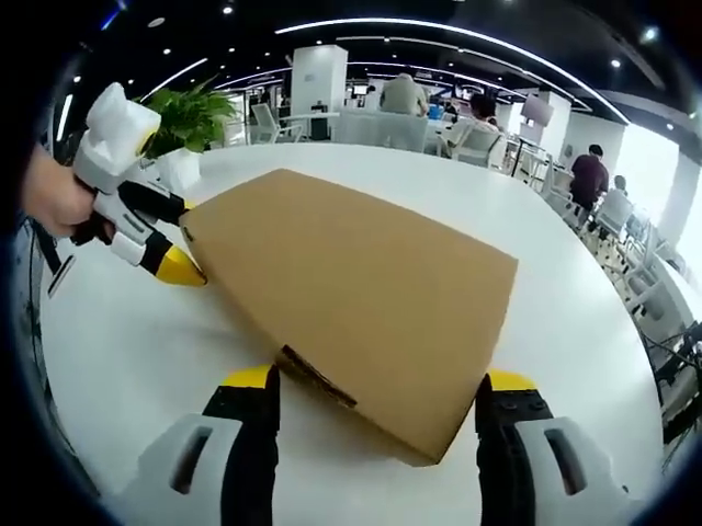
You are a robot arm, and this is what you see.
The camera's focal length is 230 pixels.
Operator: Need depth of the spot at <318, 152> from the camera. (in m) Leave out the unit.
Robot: 0.728
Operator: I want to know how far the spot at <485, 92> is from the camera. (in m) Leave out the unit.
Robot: 2.170
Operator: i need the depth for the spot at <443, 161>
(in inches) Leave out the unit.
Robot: 30.2
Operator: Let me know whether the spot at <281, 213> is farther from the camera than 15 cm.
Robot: yes
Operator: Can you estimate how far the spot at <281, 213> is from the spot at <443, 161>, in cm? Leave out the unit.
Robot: 76.8
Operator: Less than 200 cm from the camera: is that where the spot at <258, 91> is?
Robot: no
